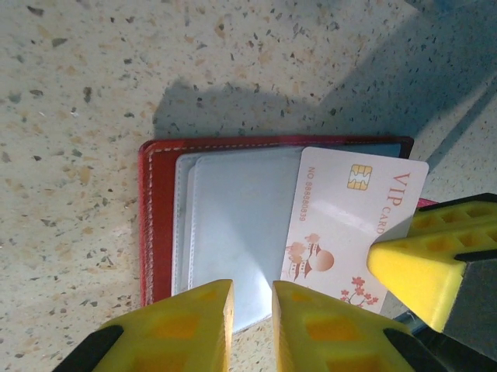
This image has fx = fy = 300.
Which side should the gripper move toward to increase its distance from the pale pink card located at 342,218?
Left

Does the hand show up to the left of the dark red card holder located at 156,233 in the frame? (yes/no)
No

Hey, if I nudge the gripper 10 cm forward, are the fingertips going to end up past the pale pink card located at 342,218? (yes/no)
Yes

